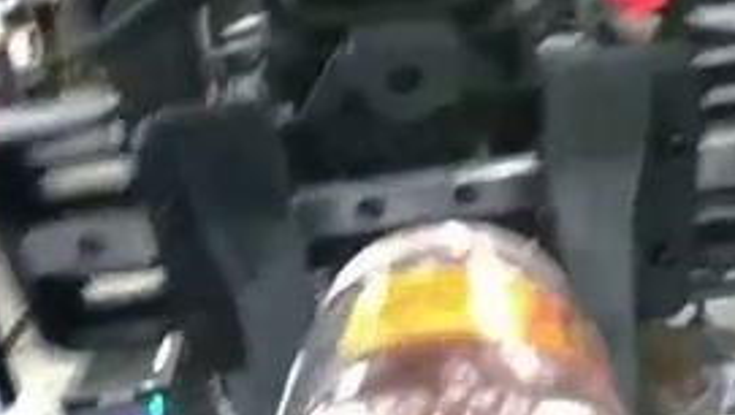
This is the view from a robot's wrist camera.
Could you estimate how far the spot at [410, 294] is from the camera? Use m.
Close to 0.091 m.
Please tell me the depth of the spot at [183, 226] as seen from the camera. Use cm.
Estimated at 17.5 cm.
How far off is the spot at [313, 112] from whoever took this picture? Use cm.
I'd estimate 18.9 cm.
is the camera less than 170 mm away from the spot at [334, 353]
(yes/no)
yes
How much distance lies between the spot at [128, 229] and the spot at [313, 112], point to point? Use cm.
My estimate is 4.8 cm.
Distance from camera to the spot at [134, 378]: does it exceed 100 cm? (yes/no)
yes
